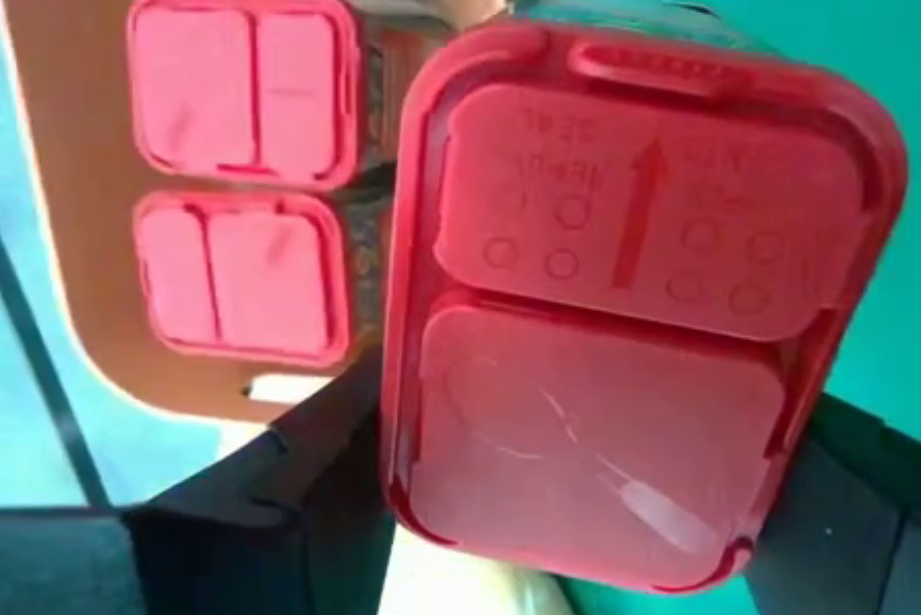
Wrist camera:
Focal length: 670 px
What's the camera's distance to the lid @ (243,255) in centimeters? 15.5
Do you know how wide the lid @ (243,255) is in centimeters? 3.9
